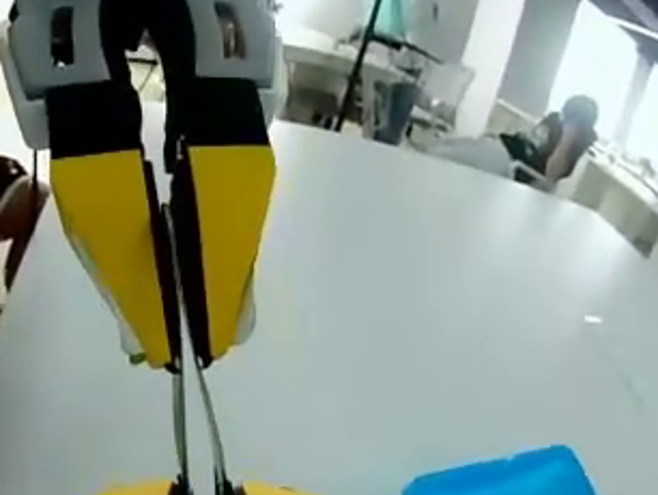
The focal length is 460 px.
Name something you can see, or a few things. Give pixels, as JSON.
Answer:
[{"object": "tweezers", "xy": [181, 429]}]

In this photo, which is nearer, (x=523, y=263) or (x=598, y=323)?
(x=598, y=323)

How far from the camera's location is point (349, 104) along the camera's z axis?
2.240 m

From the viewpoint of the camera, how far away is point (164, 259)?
3.71 inches

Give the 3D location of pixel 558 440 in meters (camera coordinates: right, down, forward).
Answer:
(0.185, 0.138, 0.297)

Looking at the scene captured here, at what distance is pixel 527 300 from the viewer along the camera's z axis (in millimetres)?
470

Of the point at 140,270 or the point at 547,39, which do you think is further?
the point at 547,39

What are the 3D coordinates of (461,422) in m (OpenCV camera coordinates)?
(0.093, 0.112, 0.279)

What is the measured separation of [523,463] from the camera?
19.8 cm

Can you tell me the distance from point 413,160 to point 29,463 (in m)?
0.720

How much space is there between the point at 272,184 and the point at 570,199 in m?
3.255

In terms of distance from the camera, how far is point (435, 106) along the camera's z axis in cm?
340.9

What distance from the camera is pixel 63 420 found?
180 mm

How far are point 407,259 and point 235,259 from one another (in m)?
0.364

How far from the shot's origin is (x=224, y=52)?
0.113 meters

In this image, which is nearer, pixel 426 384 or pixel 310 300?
pixel 426 384

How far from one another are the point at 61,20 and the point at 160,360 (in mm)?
95

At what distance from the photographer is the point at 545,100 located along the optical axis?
3.902 meters
